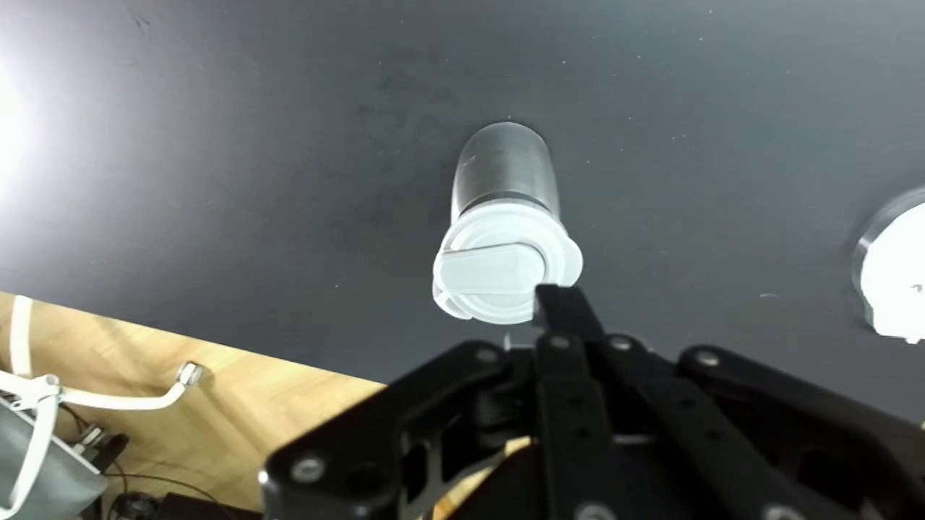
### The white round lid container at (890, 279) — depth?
roughly 22.1 in

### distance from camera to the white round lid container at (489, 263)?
roughly 13.3 in

